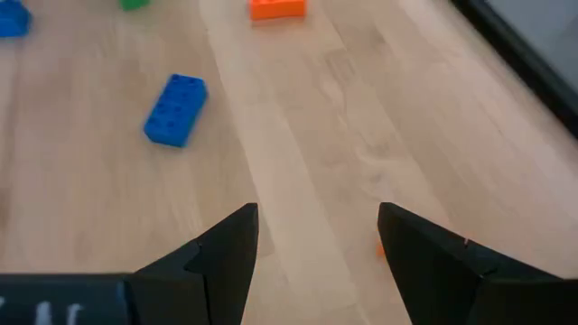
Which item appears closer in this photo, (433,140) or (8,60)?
(433,140)

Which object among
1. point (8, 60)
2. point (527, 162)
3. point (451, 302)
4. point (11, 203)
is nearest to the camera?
point (451, 302)

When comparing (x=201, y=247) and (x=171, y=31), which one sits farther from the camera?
(x=171, y=31)

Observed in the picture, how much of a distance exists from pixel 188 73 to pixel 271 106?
0.091 meters

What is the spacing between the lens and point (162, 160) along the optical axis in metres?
0.240

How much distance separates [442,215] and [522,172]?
0.288ft

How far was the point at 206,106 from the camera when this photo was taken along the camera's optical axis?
0.876ft

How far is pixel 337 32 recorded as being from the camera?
320mm

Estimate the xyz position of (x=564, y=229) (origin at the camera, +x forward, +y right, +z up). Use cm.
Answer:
(22.5, 21.3, -5.0)

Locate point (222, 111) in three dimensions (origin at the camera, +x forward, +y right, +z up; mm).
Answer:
(265, -62, 48)

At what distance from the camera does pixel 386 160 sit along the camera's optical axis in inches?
9.76

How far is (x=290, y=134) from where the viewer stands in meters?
0.256

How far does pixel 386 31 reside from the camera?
32.4cm

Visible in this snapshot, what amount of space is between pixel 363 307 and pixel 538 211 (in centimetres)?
16.4

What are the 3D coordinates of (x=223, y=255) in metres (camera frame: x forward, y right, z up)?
(0.068, -0.016, -0.021)

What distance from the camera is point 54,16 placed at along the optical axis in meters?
0.314

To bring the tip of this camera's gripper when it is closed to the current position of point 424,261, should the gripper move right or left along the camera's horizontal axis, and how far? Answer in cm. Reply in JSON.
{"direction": "right", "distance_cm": 2.4}

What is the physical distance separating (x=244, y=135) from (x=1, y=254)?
0.190 meters

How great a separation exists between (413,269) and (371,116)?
205mm

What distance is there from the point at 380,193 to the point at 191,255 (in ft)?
0.632

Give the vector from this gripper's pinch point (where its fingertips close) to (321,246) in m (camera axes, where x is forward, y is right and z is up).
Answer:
(0.103, 0.012, -0.041)

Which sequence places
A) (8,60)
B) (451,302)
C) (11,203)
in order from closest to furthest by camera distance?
(451,302)
(11,203)
(8,60)

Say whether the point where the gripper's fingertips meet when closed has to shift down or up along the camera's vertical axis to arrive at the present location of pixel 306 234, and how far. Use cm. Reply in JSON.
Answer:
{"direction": "down", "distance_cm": 3.3}

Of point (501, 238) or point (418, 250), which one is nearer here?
point (418, 250)

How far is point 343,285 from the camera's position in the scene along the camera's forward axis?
201 millimetres

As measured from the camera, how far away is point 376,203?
230 millimetres

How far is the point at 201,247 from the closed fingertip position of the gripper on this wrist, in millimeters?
51
